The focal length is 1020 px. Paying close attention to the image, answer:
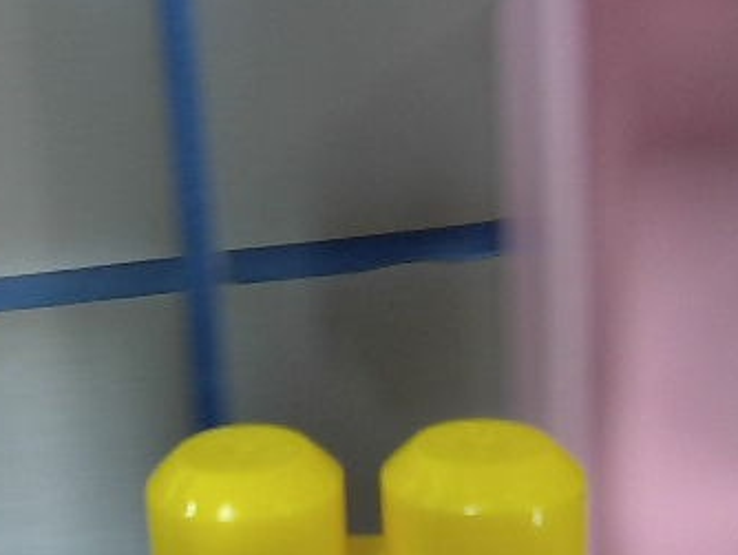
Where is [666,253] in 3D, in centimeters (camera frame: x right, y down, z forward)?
(8.4, -0.7, 29.9)

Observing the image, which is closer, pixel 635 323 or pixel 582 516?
pixel 582 516

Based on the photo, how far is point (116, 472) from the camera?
298 mm

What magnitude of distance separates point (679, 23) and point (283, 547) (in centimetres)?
22.1

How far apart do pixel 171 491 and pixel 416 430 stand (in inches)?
6.85

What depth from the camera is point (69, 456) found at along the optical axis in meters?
0.297

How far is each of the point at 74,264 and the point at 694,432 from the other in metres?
0.187

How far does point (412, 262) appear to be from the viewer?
29.8 cm

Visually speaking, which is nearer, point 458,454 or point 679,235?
point 458,454

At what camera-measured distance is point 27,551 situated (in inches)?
11.73

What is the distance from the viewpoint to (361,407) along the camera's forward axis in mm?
300

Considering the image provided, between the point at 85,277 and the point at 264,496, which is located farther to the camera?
the point at 85,277

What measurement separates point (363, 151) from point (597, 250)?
73 mm

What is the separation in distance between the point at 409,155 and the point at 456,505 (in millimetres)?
183

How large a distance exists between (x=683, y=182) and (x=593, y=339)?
0.051 meters

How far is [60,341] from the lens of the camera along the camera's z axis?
0.296m

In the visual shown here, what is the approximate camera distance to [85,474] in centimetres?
29.8

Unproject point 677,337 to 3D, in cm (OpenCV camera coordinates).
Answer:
(8.8, 1.7, 30.1)

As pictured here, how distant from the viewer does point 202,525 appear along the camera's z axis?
127 millimetres

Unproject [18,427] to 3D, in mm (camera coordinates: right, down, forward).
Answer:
(-104, 45, 296)

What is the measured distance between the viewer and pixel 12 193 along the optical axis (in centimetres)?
29.3
